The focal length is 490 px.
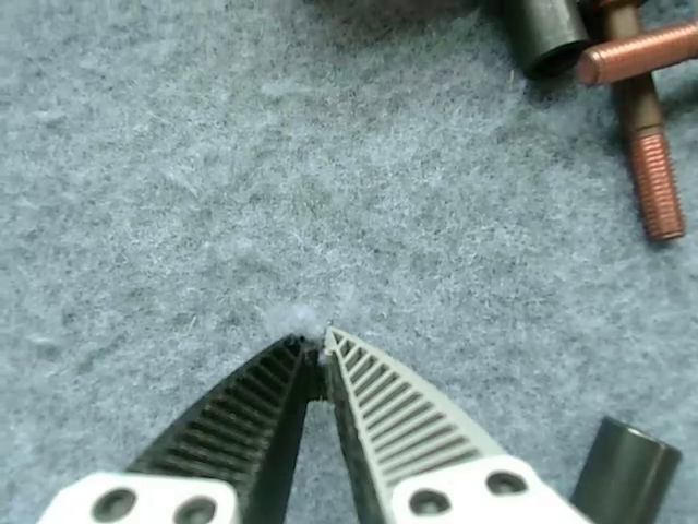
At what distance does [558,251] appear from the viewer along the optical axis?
13.3cm

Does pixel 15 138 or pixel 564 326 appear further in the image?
pixel 15 138

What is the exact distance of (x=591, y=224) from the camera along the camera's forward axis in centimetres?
13.3

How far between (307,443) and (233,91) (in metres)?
0.106

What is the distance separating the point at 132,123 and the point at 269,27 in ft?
0.170

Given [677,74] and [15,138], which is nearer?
[677,74]

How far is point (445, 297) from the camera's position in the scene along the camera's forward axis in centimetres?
13.6

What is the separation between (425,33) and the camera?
14.5 cm

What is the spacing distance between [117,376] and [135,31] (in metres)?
0.108

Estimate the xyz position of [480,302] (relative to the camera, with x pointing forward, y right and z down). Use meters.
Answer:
(0.134, 0.036, 0.011)

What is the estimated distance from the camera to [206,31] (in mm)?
154

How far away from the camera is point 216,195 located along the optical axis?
0.147 meters

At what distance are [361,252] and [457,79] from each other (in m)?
0.057

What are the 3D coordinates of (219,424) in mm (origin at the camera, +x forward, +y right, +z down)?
(94, -24, 31)

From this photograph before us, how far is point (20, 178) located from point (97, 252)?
37 mm

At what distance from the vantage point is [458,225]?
13.7 centimetres

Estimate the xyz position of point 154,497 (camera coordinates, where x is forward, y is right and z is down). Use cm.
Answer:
(7.2, -2.8, 3.4)

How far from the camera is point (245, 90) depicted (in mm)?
150

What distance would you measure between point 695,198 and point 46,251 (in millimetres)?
187

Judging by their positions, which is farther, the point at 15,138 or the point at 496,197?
the point at 15,138

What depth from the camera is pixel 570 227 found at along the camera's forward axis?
13.4 cm
